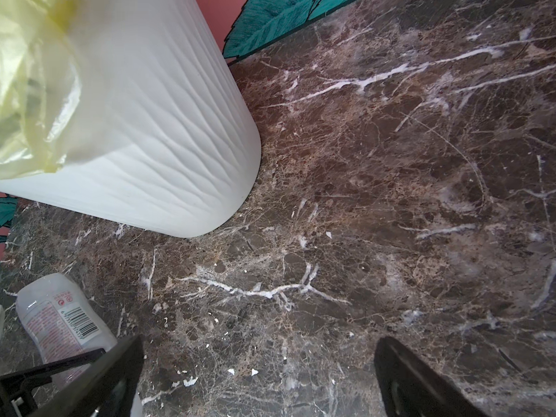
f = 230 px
> Need to align with the thin translucent bag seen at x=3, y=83: what's my horizontal and vertical correction in centimetres?
10.9 left; 9.0 up
> depth of the thin translucent bag
(in centimetres)
10.0
